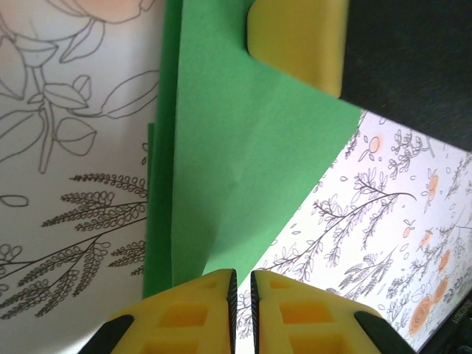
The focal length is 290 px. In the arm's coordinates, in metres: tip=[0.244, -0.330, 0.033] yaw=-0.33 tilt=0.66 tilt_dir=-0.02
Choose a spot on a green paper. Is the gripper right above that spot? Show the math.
Green paper: at (259, 136)
Going straight down, the gripper lands at: (234, 274)
Offset right in the picture ≈ 0.013 m
Offset up in the picture ≈ 0.046 m
Picture right, in the arm's axes = (cos(yaw), sin(yaw)) = (cos(-0.33), sin(-0.33)) = (0.946, -0.324)
Picture up, in the arm's axes = (-sin(yaw), cos(yaw)) = (0.324, 0.946)
Move = offset right × picture right + offset up × picture up = 0.013 × (0.946, -0.324) + 0.046 × (0.324, 0.946) = (0.027, 0.039) m
New position = tip + move = (0.244, -0.330) + (0.027, 0.039) = (0.271, -0.291) m
Distance to move = √(0.027² + 0.039²) = 0.047 m
Lined up (within 0.02 m)? 0.047 ≥ 0.02, so no
